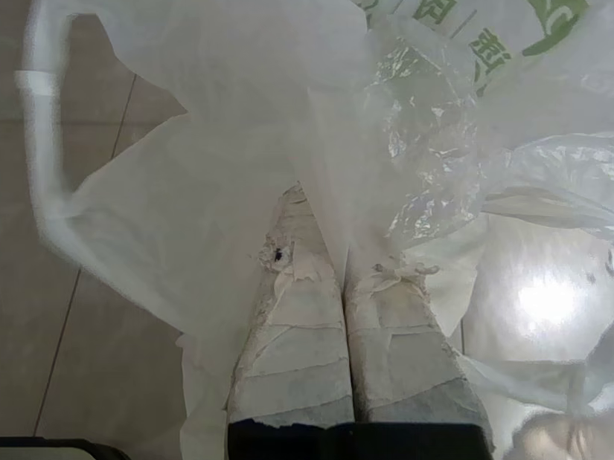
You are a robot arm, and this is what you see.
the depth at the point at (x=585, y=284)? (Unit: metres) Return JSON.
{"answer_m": 0.739}
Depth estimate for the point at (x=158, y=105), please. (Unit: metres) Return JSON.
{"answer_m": 0.909}
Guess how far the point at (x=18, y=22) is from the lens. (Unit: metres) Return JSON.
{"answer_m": 1.011}
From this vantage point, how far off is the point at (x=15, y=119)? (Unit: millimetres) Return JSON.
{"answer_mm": 907}
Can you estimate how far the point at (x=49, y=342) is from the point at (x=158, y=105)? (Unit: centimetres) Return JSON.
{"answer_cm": 46.9}
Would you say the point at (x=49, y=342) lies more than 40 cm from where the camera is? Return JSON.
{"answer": true}
